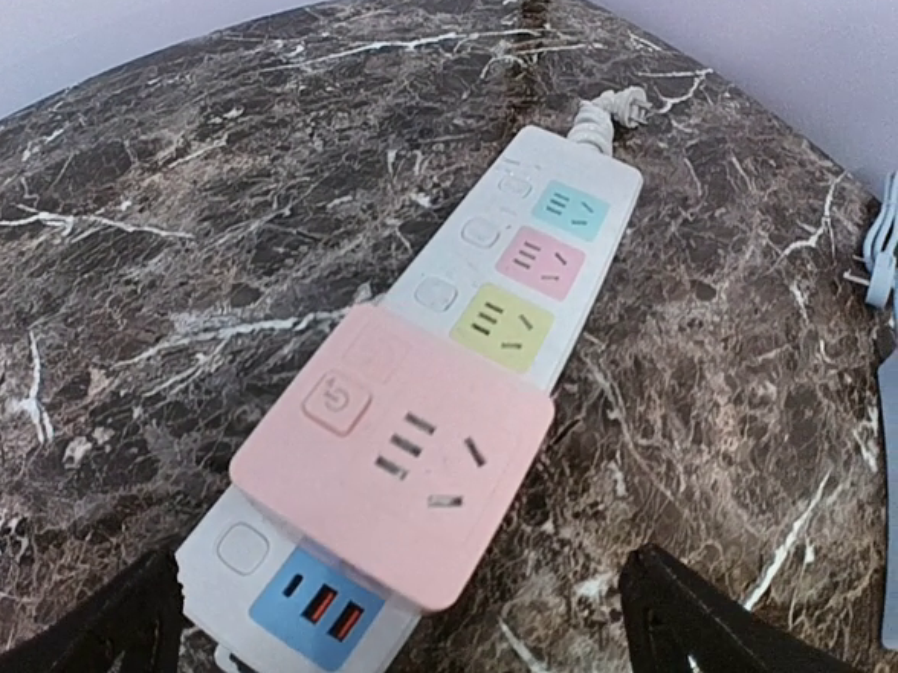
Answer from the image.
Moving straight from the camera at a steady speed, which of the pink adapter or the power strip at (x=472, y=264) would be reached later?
The power strip.

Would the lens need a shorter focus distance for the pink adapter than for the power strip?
Yes.

